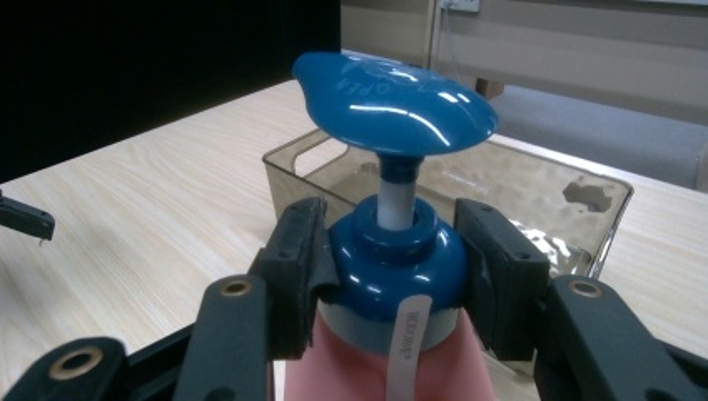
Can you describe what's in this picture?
A dark gripper is holding a pump bottle by its neck, with a see-through basket behind it on a pale wood-grain table.
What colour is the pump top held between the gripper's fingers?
The pump top is blue.
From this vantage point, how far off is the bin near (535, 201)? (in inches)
around 13.1 inches
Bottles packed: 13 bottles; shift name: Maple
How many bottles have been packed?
13 bottles have been packed.
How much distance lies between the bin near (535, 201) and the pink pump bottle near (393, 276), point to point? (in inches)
around 12.1 inches
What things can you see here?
Pump bottle, gripper fingers, see-through basket, table
